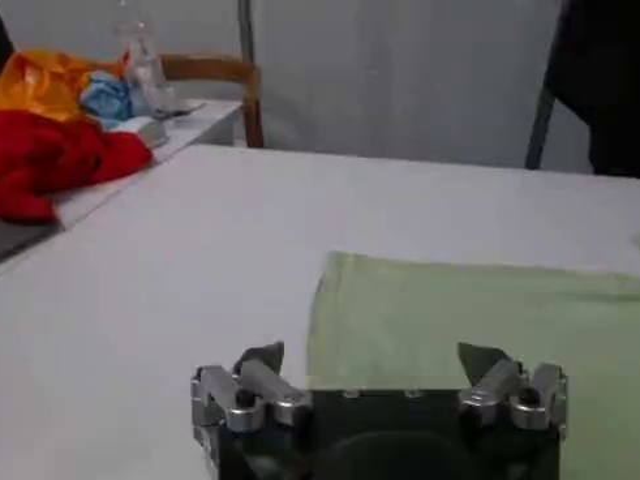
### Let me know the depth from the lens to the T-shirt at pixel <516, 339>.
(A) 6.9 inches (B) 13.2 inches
(B) 13.2 inches

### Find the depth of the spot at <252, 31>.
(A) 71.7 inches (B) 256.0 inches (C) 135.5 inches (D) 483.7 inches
(A) 71.7 inches

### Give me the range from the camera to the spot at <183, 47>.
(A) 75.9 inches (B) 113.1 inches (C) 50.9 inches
(A) 75.9 inches

